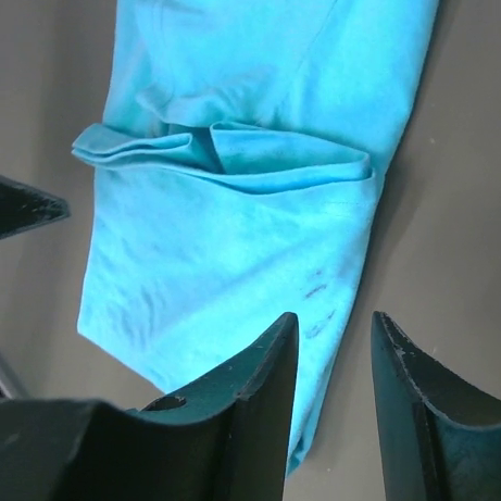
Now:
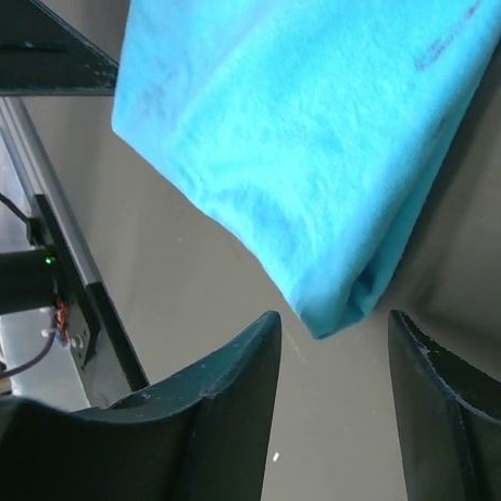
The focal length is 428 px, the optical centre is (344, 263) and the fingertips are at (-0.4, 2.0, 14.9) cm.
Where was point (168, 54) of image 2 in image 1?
[128, 286]
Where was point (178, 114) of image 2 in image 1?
[147, 337]
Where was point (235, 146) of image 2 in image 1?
[195, 361]
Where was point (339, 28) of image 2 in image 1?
[257, 315]
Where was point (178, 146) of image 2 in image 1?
[149, 357]
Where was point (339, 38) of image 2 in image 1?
[258, 320]
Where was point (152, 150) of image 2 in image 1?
[122, 357]
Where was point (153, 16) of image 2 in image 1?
[112, 260]
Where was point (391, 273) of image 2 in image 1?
[312, 438]
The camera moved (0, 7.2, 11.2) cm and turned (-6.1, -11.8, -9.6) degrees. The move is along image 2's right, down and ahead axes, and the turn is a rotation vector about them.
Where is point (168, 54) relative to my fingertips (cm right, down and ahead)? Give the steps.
In image 1: (128, 286)
Lens distortion: small
Corrected for the turn = (128, 286) rotated by (6.1, 11.8, 9.6) degrees = (232, 214)
Disparity in y = 214 - 54 = 160 px
Pixels from centre = 214 - 263 = -49 px
Depth = (focal length * move down - pixels from centre * move ahead) / disparity = (428 * 7.2 - (-49) * 11.2) / 160 = (3081.6 - (-548.8)) / 160 = 3630.4 / 160 = 22.7 cm
Right of the camera = (x - centre x) * depth / focal length = (168 - 344) * 22.7 / 428 = -9.3 cm
Down from the camera = (y - centre y) * depth / focal length = (54 - 263) * 22.7 / 428 = -11.1 cm
Offset = (right, down, depth) - fingertips = (-9.3, -11.1, 22.7) - (-0.4, 2.0, 14.9) = (-8.9, -13.1, 7.8) cm
Between the fingers? no
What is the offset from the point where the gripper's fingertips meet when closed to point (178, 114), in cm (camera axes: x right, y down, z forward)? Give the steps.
In image 1: (147, 337)
Lens distortion: small
Corrected for the turn = (147, 337) rotated by (6.1, 11.8, 9.6) degrees = (242, 263)
Disparity in y = 263 - 114 = 149 px
Pixels from centre = 263 - 263 = 0 px
Depth = (focal length * move down - pixels from centre * move ahead) / disparity = (428 * 7.2 - 0 * 11.2) / 149 = (3081.6 - 0) / 149 = 3081.6 / 149 = 20.7 cm
Right of the camera = (x - centre x) * depth / focal length = (178 - 344) * 20.7 / 428 = -8.0 cm
Down from the camera = (y - centre y) * depth / focal length = (114 - 263) * 20.7 / 428 = -7.2 cm
Offset = (right, down, depth) - fingertips = (-8.0, -7.2, 20.7) - (-0.4, 2.0, 14.9) = (-7.6, -9.2, 5.8) cm
Between the fingers? no
